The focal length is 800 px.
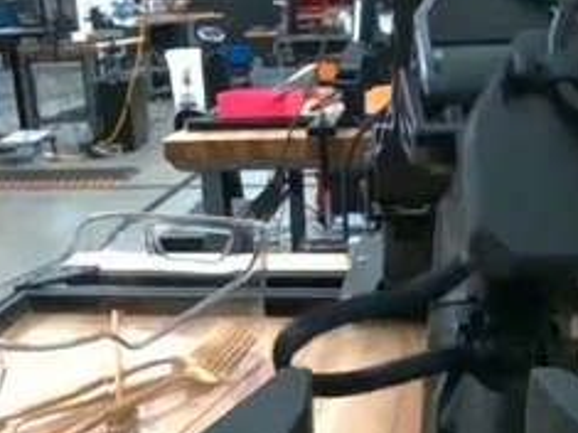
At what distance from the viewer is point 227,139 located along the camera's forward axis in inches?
71.19

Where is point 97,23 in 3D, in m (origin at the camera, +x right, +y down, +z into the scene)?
(-1.244, -1.259, 5.443)

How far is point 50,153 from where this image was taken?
5.717 m

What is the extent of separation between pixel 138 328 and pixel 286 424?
0.639 metres

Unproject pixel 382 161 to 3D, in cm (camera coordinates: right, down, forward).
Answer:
(7.7, -4.4, 64.4)

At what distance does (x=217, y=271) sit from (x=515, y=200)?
0.572 meters

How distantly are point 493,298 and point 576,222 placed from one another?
1.87 inches

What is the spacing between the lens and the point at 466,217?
0.773 ft

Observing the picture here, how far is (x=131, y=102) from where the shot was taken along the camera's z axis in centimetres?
554.8

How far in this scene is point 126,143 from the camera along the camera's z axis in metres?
5.675

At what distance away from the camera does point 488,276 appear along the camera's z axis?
0.247 metres

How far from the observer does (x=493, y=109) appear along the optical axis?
241mm

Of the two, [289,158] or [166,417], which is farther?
[289,158]

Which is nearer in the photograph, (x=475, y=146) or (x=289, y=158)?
(x=475, y=146)

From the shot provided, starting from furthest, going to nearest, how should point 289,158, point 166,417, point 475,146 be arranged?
point 289,158, point 166,417, point 475,146

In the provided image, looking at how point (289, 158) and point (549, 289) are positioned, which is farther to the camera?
point (289, 158)

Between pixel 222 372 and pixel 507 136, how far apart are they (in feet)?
1.345

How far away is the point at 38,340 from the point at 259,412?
65.4 cm

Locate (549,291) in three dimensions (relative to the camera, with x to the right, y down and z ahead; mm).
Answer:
(87, 25, 257)

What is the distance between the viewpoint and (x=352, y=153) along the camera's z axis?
169.0 centimetres

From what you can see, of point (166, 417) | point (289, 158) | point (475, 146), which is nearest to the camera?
point (475, 146)

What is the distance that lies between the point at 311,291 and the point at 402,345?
12.9cm

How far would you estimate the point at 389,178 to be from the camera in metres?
0.654
